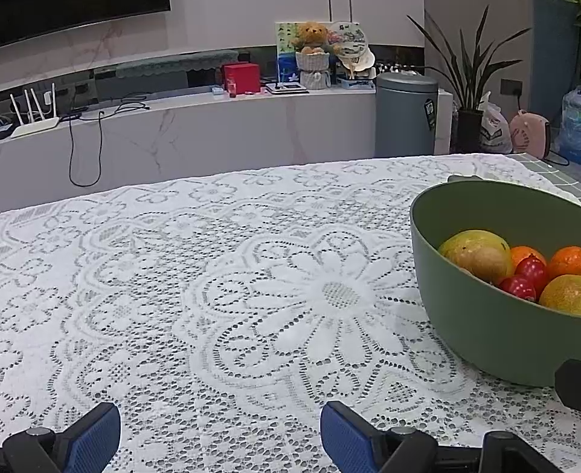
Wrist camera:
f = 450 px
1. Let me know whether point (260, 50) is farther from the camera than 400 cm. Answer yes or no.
no
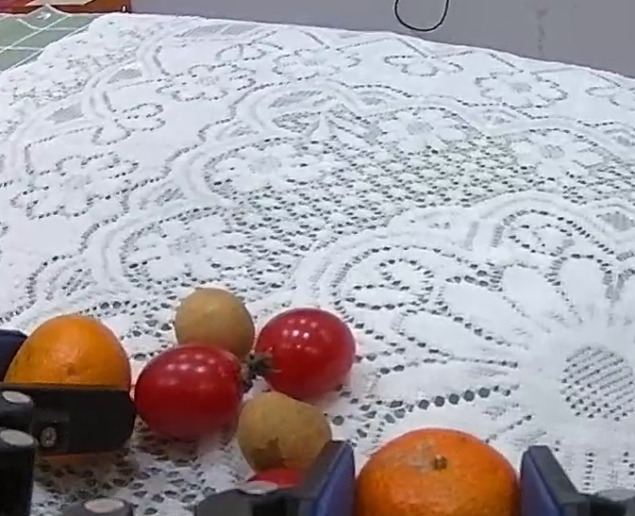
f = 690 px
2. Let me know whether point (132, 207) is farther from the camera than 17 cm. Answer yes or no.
yes
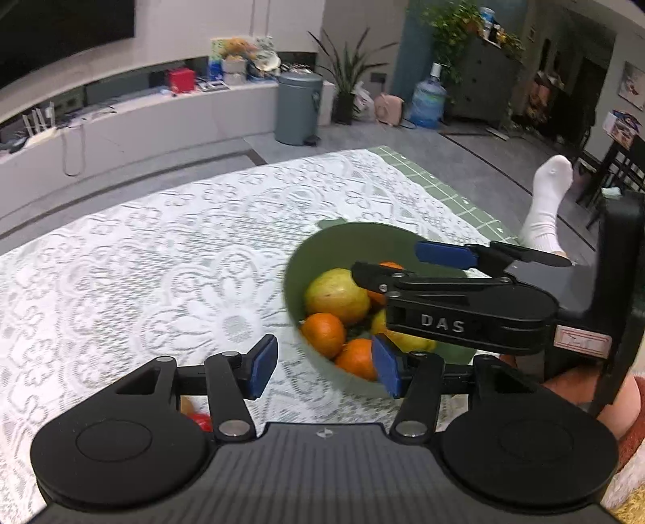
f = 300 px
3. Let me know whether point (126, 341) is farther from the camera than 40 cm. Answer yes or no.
no
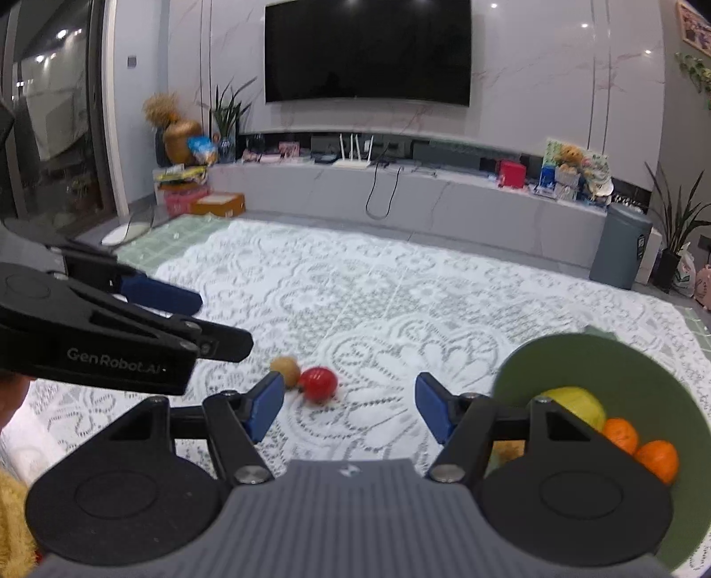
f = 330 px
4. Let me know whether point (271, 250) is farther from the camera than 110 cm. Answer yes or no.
no
